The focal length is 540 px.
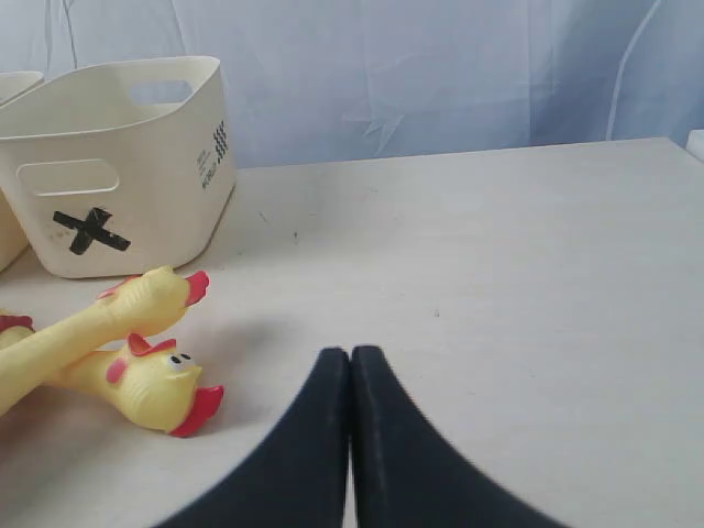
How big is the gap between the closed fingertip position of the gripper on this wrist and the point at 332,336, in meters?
0.290

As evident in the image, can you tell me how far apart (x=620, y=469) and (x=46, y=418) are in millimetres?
354

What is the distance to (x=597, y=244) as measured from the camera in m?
0.482

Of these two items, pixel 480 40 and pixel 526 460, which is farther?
pixel 480 40

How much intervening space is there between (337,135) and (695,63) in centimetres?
48.7

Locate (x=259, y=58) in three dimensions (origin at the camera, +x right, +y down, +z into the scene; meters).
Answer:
(-0.125, -0.251, 0.749)

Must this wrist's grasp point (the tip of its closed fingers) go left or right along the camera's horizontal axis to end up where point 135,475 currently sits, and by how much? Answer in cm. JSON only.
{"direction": "left", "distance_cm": 12.4}

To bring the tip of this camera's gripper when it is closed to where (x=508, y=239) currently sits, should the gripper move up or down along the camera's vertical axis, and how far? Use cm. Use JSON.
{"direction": "up", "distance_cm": 3.4}

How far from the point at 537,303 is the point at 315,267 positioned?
190mm

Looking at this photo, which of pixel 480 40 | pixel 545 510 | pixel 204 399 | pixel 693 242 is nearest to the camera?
pixel 545 510

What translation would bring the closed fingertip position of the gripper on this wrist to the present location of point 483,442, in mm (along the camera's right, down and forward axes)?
(78, 86, 198)

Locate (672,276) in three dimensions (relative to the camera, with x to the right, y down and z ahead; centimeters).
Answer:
(25.6, 2.8, 43.4)

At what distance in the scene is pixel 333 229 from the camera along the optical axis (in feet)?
1.781

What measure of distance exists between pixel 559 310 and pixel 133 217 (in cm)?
35.4

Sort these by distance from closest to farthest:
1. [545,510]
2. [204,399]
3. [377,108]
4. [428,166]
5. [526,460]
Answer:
[545,510] → [526,460] → [204,399] → [428,166] → [377,108]

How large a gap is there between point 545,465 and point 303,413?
263mm

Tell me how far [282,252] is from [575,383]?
27.7cm

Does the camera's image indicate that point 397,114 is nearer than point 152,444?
No

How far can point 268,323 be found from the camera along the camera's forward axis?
16.77 inches

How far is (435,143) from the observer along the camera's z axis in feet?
2.624

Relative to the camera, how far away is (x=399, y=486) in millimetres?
67

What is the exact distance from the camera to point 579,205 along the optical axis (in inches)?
21.35

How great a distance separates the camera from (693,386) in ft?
1.117

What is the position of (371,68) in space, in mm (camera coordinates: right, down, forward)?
(29, -237, 747)

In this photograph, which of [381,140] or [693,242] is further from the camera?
[381,140]

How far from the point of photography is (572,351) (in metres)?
0.375

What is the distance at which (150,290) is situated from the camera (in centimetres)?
36.2
